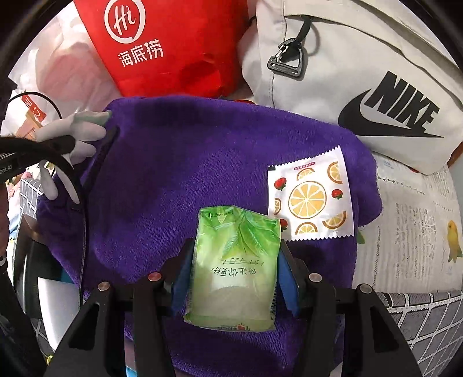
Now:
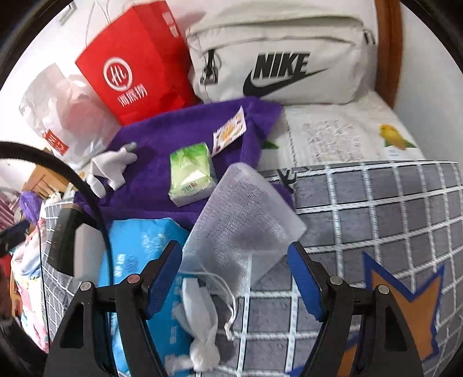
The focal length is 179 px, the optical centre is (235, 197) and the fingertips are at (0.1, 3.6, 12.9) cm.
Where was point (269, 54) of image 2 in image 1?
[401, 80]
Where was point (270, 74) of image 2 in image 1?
[389, 109]
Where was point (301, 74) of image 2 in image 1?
[419, 130]
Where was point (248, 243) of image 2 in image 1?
out of view
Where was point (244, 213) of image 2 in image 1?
out of view
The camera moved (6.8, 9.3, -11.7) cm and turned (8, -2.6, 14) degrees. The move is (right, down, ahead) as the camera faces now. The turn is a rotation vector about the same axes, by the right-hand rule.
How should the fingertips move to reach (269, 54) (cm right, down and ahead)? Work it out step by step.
Match in image 1: (401, 80)
Lens distortion: too large to triangulate
Estimated depth ≈ 20.2 cm
Right of the camera ≈ 5.2 cm
Down from the camera ≈ -21.4 cm
From the fingertips = (right, down, depth) − fingertips = (5.2, -21.4, 20.2) − (0.1, 3.6, 12.9) = (5.1, -25.0, 7.3) cm
Between the fingers? no
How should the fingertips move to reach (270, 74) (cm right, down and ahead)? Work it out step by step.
Match in image 1: (389, 109)
Lens distortion: too large to triangulate
Estimated depth ≈ 22.3 cm
Right of the camera ≈ 5.3 cm
Down from the camera ≈ -18.9 cm
From the fingertips = (right, down, depth) − fingertips = (5.3, -18.9, 22.3) − (0.1, 3.6, 12.9) = (5.2, -22.5, 9.4) cm
Between the fingers? no
